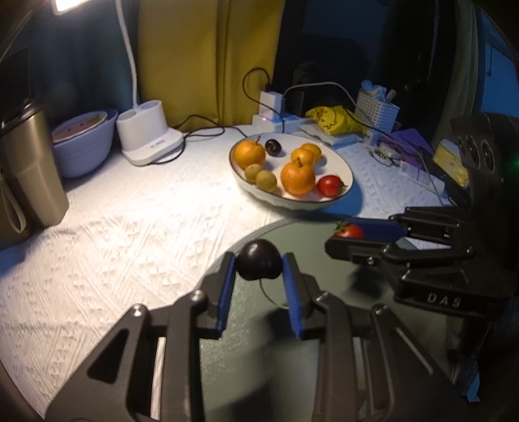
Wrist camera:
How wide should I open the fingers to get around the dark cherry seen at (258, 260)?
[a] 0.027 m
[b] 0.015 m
a
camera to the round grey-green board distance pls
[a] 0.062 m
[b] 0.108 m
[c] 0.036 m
b
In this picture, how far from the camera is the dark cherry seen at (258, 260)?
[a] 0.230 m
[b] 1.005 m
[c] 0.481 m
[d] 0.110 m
d
